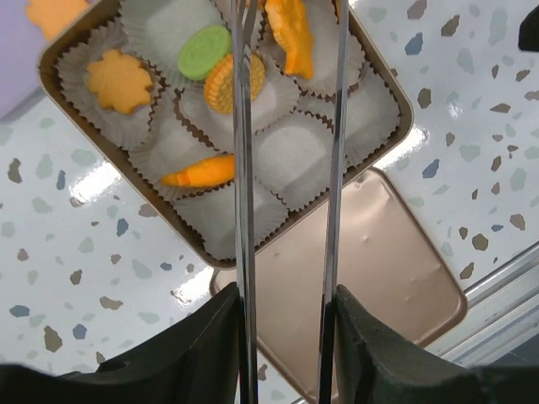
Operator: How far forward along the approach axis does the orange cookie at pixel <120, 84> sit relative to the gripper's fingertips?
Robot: 0.174 m
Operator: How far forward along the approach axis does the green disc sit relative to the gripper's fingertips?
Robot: 0.183 m
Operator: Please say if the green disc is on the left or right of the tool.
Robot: Left
